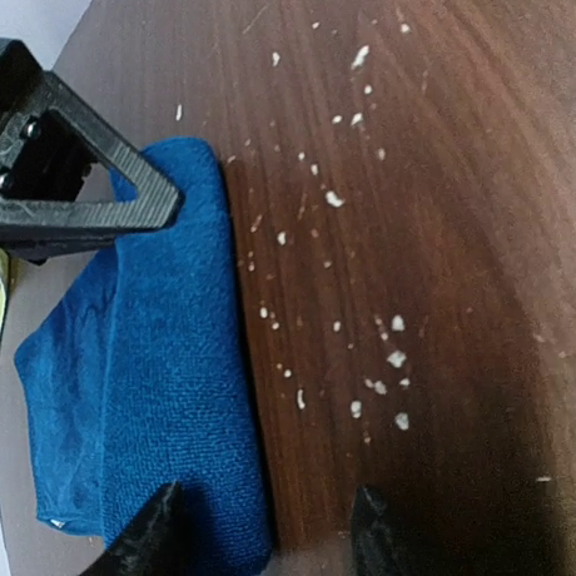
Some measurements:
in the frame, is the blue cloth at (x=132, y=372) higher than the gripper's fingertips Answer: yes
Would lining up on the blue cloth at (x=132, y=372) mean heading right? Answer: no
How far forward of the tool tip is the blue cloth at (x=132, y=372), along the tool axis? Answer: 1.3 in
